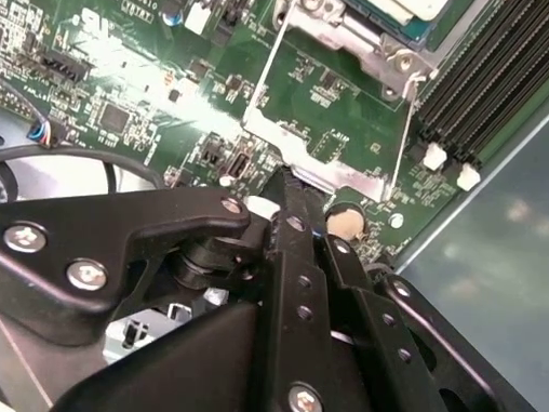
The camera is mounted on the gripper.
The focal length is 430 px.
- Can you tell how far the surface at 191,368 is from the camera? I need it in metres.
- 0.065 m
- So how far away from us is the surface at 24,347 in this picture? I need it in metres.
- 0.062 m
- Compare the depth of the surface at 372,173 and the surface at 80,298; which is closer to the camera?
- The surface at 80,298
